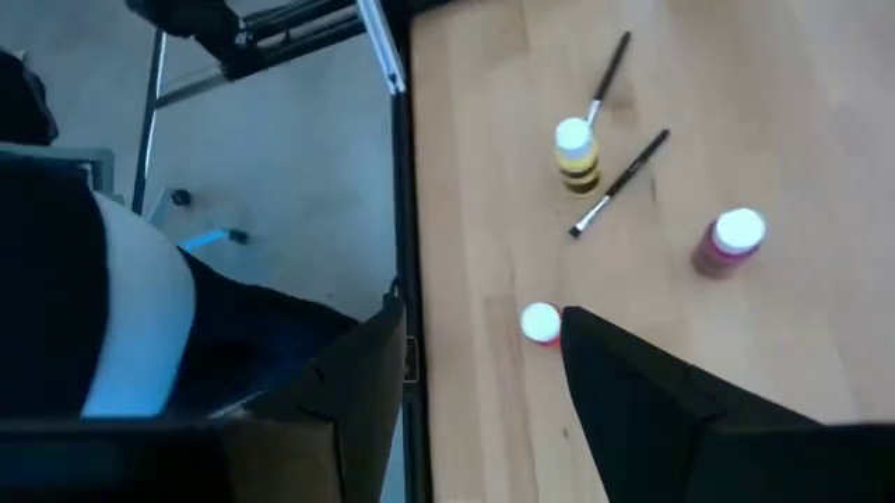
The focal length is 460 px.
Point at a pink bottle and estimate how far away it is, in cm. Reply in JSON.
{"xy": [729, 245], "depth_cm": 29.4}
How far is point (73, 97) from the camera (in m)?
2.415
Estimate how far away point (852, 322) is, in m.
0.337
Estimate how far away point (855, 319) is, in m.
0.336
